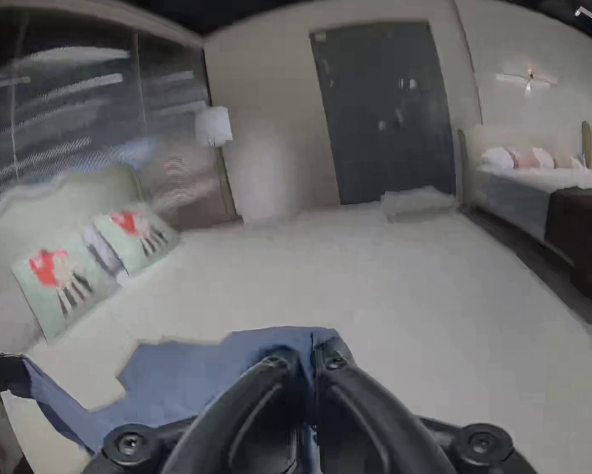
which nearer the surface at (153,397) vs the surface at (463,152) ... the surface at (153,397)
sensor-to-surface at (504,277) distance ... 0.42 m
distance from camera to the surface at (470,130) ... 2.00 m
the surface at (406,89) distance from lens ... 2.18 m
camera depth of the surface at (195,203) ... 2.33 m
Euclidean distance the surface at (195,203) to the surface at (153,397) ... 2.27 m
